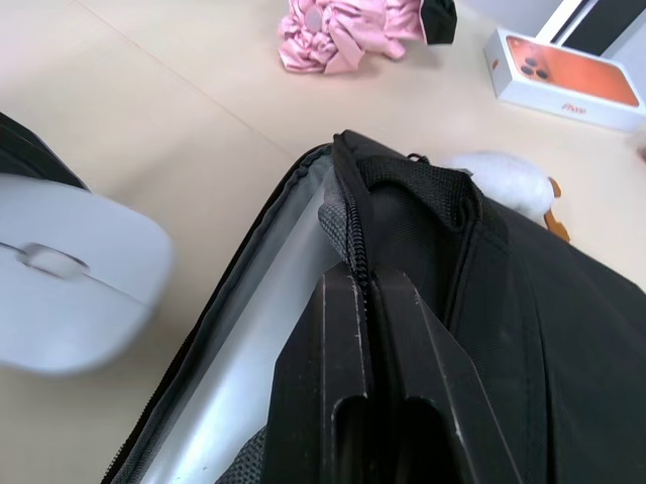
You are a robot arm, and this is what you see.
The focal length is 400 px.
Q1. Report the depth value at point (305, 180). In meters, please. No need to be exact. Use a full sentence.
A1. Along the camera's viewing axis, point (305, 180) is 0.18 m out.

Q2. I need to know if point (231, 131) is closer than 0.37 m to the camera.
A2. yep

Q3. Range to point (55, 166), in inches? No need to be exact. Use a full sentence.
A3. Measured from the camera, point (55, 166) is 5 in away.

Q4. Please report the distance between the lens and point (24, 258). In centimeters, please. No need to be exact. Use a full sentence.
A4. In this image, the depth of point (24, 258) is roughly 11 cm.

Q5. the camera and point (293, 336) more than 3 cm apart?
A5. yep

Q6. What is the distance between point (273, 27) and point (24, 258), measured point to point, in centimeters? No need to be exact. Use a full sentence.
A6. Measured in 3D, the distance from point (273, 27) to point (24, 258) is 34 cm.

